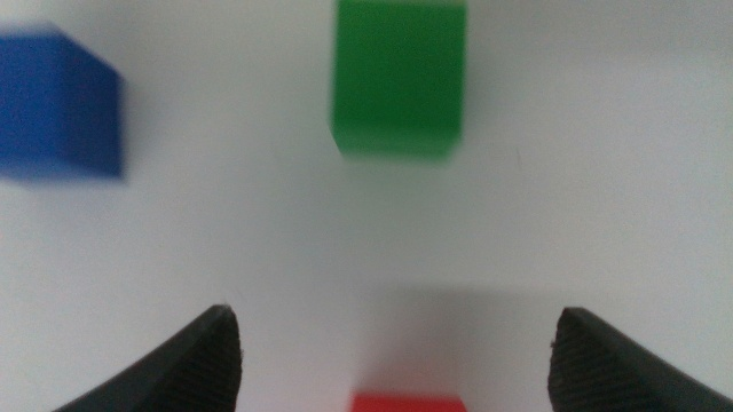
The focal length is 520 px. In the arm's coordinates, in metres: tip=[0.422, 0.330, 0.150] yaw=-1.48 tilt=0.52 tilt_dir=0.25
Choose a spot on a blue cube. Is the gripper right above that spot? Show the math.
Blue cube: pixel (57, 105)
Where the gripper would land: (405, 316)
Offset right in the image ~ -0.129 m
Offset up in the image ~ 0.080 m
Image right, in the arm's axes = (cos(yaw), sin(yaw)) = (cos(-1.48), sin(-1.48)) = (0.091, -0.996)
Image up, in the arm's axes = (-sin(yaw), cos(yaw)) = (0.996, 0.091)
Move = offset right * image right + offset up * image up = -0.129 * (0.091, -0.996) + 0.080 * (0.996, 0.091) = (0.068, 0.136) m
Target = tip + move = (0.422, 0.330) + (0.068, 0.136) = (0.490, 0.466) m
Length of the move = sqrt(0.068**2 + 0.136**2) = 0.152 m
Lined up (within 0.02 m)? 0.152 >= 0.02, so no
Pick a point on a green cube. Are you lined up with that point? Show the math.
Green cube: pixel (399, 79)
Where the gripper would land: (405, 316)
Offset right in the image ~ -0.001 m
Offset up in the image ~ 0.089 m
Image right, in the arm's axes = (cos(yaw), sin(yaw)) = (cos(-1.48), sin(-1.48)) = (0.091, -0.996)
Image up, in the arm's axes = (-sin(yaw), cos(yaw)) = (0.996, 0.091)
Move = offset right * image right + offset up * image up = -0.001 * (0.091, -0.996) + 0.089 * (0.996, 0.091) = (0.089, 0.009) m
Target = tip + move = (0.422, 0.330) + (0.089, 0.009) = (0.511, 0.339) m
Length of the move = sqrt(0.089**2 + 0.009**2) = 0.089 m
Lined up (within 0.02 m)? 0.089 >= 0.02, so no
